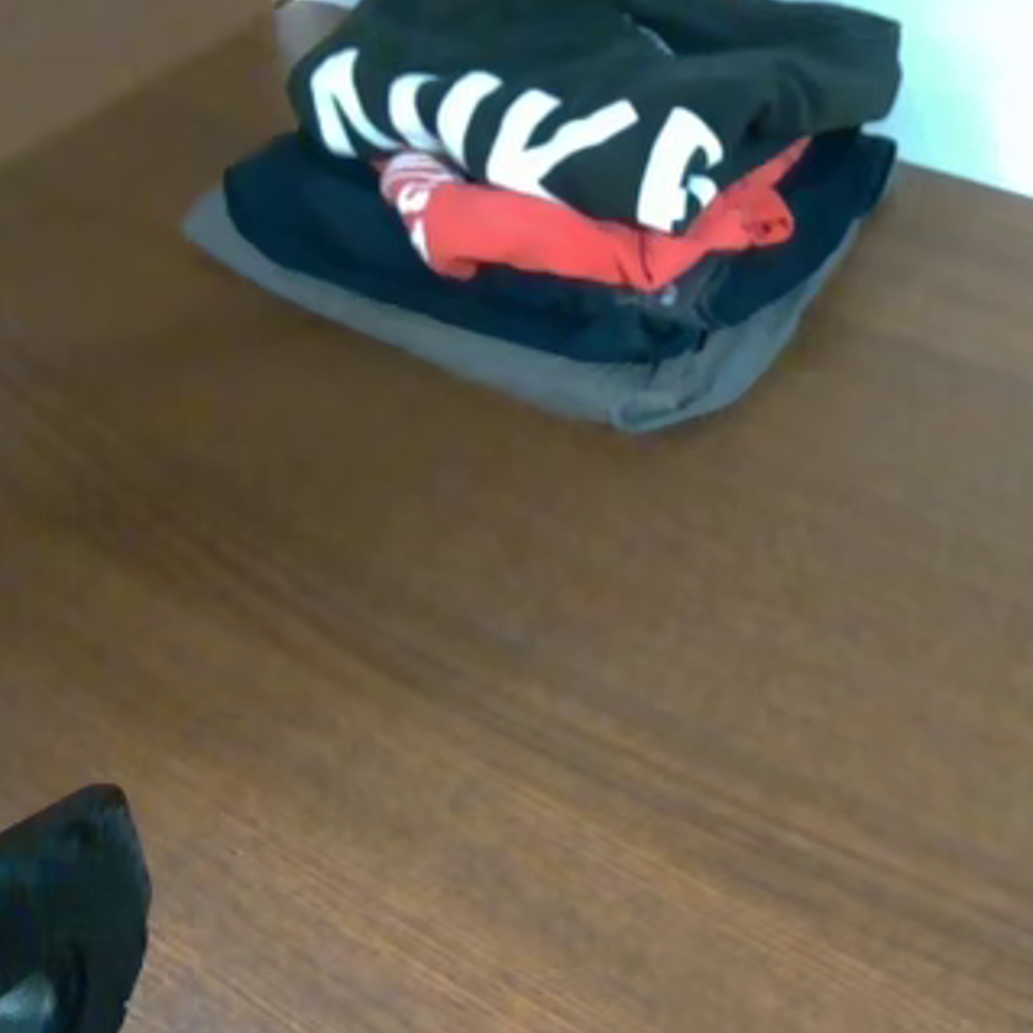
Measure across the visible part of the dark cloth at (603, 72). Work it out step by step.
Real span ≈ 23.4 cm
Edge pixels: (353, 11), (831, 129)
Span in pixels = √((831 − 353)² + (129 − 11)²) = 492 px
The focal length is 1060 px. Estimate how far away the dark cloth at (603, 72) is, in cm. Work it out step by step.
Depth = focal length × real span / span in pixels = 1060 × 23.4 / 492 = 50.4 cm
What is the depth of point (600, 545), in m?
0.415
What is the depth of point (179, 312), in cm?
50.9
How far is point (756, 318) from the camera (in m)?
0.457
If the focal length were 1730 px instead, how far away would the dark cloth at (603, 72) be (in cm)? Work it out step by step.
Depth = focal length × real span / span in pixels = 1730 × 23.4 / 492 = 82.3 cm
